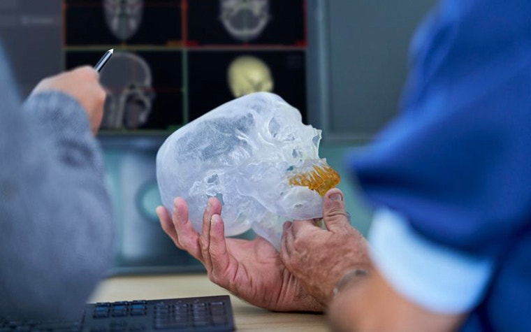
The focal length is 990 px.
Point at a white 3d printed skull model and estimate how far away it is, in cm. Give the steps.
Location: (247, 166)
Edge pixels: (156, 159), (337, 173)
Span in the image = √((337 − 156)² + (173 − 159)²) = 182 px
Actual span ≈ 20.0 cm
Distance from the camera = focal length × actual span / span in the image = 990 × 20.0 / 182 = 108.8 cm
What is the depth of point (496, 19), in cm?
72.3
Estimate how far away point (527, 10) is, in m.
0.729
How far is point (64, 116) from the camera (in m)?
0.875
